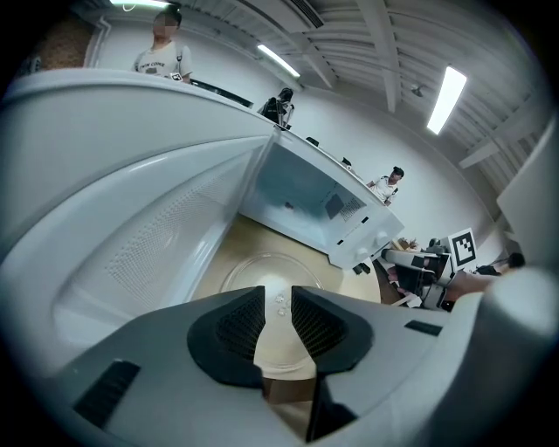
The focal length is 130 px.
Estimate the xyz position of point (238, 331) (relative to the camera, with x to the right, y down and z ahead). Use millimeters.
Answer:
(-26, 70, 70)

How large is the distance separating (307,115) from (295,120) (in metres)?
0.37

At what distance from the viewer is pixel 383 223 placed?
303mm

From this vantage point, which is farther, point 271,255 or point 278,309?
point 271,255

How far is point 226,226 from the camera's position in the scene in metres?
0.28

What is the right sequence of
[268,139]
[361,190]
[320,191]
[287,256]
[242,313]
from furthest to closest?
[320,191] → [287,256] → [361,190] → [268,139] → [242,313]

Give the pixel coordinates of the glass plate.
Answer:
(272, 273)

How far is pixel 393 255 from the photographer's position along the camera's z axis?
20.5 cm

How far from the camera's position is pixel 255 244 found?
33.8cm

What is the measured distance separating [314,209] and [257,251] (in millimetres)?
341

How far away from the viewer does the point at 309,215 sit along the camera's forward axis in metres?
0.52

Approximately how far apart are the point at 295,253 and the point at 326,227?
0.500ft

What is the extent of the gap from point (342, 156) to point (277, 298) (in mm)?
3228

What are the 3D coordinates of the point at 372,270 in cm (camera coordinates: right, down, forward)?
(47.8, 24.1, 57.8)

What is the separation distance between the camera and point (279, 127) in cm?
22.1

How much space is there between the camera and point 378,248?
1.126 ft

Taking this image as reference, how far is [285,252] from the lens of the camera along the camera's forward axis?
368 mm

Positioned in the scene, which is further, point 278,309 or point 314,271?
point 314,271
